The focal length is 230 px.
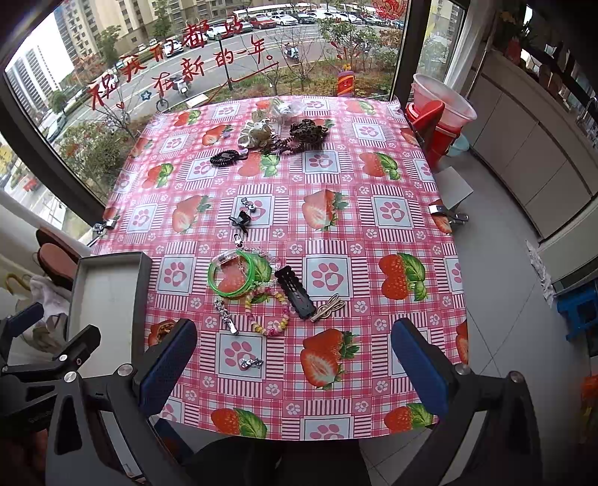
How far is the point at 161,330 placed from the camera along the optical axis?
1.034 ft

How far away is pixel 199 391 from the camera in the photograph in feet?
0.938

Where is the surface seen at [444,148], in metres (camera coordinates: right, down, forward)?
(0.847, -0.595, 0.972)

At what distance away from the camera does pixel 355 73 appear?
0.871 m

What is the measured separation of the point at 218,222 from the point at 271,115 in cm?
30.7

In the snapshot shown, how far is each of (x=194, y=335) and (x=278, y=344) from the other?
22.3 cm

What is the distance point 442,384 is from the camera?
6.1 cm

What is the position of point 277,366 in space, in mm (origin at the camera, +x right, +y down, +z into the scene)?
(-22, 159, 301)

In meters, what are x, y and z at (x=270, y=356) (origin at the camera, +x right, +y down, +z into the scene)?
(-0.032, 0.146, 0.307)

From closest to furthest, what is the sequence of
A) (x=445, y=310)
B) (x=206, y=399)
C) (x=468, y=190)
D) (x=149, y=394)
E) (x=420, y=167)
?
(x=149, y=394)
(x=206, y=399)
(x=445, y=310)
(x=420, y=167)
(x=468, y=190)

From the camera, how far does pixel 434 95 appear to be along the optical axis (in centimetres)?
70.9

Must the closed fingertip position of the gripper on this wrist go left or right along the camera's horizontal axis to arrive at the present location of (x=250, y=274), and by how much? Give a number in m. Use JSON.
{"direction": "left", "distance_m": 0.064}

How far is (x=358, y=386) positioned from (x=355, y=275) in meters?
0.171

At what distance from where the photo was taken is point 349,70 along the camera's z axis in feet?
2.698

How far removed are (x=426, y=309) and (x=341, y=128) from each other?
44.3cm

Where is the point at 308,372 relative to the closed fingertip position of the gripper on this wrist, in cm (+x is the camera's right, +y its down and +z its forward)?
(2.2, 12.8, 16.5)

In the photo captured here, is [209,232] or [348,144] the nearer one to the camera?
[209,232]

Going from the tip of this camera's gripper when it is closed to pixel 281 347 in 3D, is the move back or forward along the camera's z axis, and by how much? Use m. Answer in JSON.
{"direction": "forward", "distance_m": 0.182}

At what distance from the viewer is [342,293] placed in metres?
0.338

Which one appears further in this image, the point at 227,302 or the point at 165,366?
the point at 227,302

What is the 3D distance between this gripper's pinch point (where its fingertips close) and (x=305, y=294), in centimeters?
21.0

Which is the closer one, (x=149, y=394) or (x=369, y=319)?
(x=149, y=394)

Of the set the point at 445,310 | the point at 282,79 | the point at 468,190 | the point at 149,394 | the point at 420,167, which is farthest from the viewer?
the point at 468,190

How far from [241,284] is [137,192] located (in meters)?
0.371

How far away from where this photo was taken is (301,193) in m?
0.415

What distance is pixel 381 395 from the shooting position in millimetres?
272

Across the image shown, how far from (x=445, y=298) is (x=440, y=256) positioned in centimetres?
7.9
